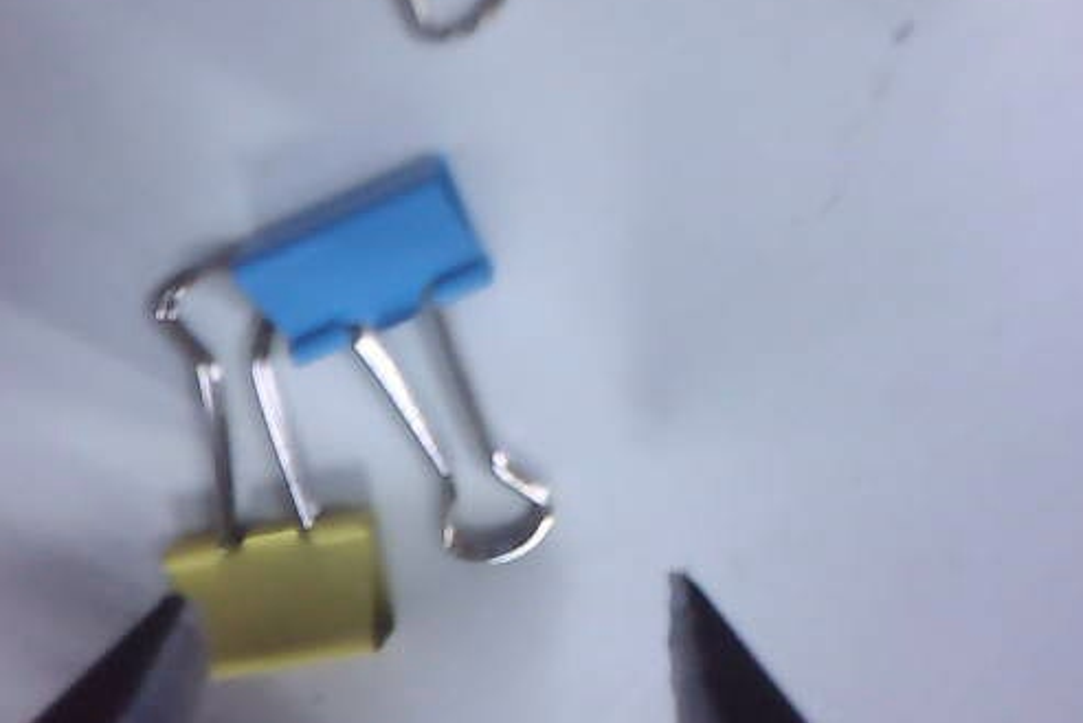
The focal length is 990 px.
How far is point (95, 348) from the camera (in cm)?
12.2
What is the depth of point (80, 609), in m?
0.127
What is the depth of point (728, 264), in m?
0.117
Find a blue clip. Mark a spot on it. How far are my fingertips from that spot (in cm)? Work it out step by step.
Where the fingertips would meet: pixel (430, 615), depth ≈ 9.5 cm
Blue clip: pixel (385, 251), depth ≈ 11.1 cm
Ahead = object depth - fingertip depth = 11.1 - 9.5 = 1.6 cm
Right of the fingertips ≈ -0.7 cm
Down from the fingertips ≈ -3.4 cm
Total distance = √(ahead² + right² + down²) = √(1.6² + (-0.7)² + (-3.4)²) = 3.8 cm
